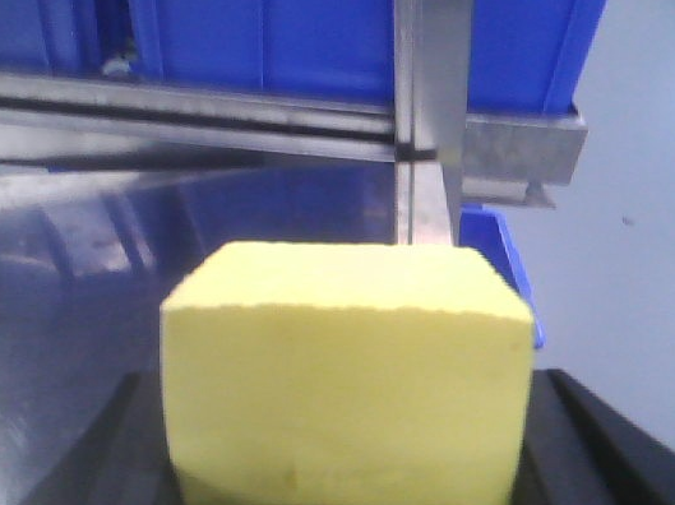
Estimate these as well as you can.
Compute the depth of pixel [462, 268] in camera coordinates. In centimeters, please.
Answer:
About 10.0 cm.
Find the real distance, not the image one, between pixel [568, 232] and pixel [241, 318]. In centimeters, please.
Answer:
About 175.5 cm.
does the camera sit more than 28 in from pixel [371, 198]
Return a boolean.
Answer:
False
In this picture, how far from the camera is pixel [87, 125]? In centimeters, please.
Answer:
About 60.4 cm.
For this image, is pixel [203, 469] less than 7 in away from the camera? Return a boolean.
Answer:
True
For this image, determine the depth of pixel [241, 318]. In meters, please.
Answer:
About 0.082 m.
